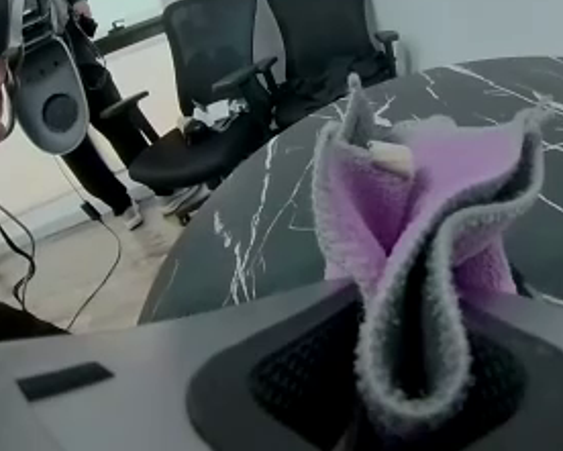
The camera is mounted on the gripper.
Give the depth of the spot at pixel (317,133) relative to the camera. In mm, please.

419 millimetres

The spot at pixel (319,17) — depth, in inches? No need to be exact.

50 inches

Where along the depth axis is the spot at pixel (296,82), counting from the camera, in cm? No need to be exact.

132 centimetres

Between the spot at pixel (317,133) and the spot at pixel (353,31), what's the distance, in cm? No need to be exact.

118 centimetres

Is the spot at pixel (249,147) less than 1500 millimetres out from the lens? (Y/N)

Y

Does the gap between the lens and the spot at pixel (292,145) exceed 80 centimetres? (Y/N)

N

